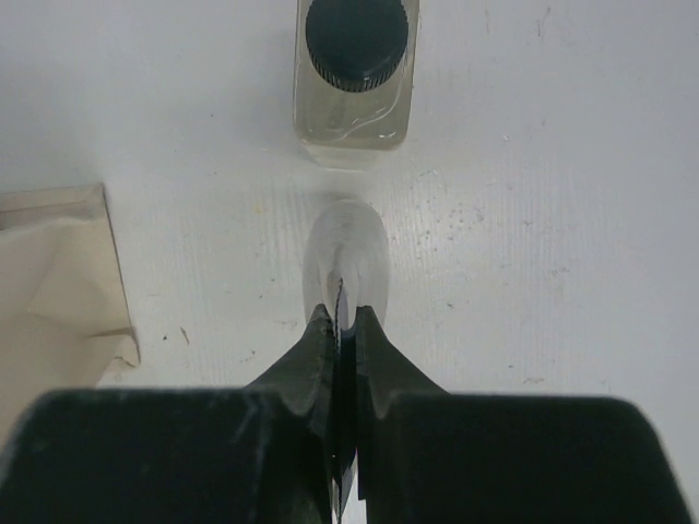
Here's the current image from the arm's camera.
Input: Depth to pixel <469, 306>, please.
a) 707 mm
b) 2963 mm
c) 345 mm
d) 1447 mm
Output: c
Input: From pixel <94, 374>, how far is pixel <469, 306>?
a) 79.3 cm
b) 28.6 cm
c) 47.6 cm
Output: b
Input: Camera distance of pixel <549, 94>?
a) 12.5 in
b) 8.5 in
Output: a
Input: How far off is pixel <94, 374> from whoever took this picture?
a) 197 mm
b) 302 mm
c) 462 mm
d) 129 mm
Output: b
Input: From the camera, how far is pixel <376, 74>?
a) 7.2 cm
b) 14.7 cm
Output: b
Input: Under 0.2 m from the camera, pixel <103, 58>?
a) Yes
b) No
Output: b
